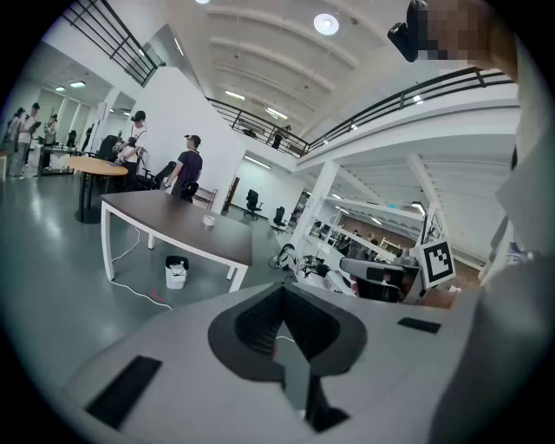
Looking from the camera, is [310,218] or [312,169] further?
[312,169]

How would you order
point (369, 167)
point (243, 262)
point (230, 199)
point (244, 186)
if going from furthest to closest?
point (244, 186)
point (230, 199)
point (369, 167)
point (243, 262)

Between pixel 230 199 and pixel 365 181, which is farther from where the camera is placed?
pixel 230 199

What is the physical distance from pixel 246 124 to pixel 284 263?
572.2 centimetres

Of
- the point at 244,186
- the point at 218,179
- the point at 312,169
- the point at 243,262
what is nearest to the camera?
the point at 243,262

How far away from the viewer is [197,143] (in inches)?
69.15

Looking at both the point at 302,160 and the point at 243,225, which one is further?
the point at 302,160

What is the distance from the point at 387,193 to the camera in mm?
3429

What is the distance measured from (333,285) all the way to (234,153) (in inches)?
145.77

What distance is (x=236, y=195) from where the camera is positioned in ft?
20.470

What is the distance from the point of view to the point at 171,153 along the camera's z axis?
2.647 metres

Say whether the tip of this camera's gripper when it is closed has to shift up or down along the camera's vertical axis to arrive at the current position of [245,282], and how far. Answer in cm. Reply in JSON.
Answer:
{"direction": "down", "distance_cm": 86.1}

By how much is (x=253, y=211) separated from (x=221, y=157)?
313.3 centimetres

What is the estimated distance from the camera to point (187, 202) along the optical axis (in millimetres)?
1362

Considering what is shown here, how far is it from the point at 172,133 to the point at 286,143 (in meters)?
4.365

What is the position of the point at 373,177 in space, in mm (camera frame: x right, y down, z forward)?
(2482, -1168, 2956)

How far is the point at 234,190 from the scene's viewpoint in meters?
4.956

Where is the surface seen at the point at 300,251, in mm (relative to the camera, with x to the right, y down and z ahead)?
(495, 741, 3076)

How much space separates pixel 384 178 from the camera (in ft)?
8.707

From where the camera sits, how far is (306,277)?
2227mm

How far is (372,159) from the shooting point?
71.77 inches

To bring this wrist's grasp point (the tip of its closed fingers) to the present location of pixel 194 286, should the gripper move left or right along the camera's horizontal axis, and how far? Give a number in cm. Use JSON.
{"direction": "left", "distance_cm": 103.4}

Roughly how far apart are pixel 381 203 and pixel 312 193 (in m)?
3.148

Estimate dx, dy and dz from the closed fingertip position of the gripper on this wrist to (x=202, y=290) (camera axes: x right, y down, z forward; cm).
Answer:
(-93.6, 77.6, 122.3)

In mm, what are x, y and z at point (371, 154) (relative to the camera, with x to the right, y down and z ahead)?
(1472, -1069, 1720)

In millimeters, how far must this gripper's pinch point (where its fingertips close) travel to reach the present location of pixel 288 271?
2765

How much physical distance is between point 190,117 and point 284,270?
455.3 cm
